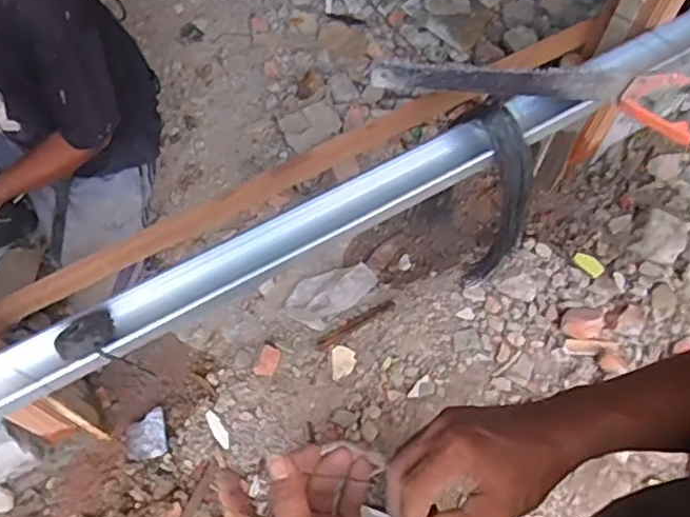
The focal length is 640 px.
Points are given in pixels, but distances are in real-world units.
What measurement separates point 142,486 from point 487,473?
40.68 inches

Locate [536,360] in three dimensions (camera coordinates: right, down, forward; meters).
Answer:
(0.394, 0.210, 1.368)

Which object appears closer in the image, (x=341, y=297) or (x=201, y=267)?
(x=201, y=267)

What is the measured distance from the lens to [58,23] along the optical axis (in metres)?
0.922

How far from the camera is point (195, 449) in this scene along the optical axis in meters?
1.274

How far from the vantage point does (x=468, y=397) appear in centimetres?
133.7

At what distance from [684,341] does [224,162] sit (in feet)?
3.593

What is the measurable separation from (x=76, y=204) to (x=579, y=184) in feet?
3.740

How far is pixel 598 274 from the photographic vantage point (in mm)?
1436

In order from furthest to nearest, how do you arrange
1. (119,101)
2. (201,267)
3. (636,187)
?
(636,187), (119,101), (201,267)

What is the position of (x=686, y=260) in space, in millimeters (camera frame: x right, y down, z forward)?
(741, 3, 1450)

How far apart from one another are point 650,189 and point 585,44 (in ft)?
1.483

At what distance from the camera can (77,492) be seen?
1.267m

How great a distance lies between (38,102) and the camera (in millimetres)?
1047

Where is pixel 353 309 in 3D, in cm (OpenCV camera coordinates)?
(1.7, 10.9, 141.4)

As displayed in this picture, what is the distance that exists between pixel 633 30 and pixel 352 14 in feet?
2.720

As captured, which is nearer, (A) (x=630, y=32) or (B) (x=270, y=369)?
(A) (x=630, y=32)

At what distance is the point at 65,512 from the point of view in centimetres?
125.1

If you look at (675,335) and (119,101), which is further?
(675,335)

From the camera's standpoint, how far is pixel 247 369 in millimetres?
1339

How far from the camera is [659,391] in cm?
41.7

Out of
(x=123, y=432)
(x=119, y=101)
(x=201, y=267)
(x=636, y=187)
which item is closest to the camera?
(x=201, y=267)

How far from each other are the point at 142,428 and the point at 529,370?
2.600ft
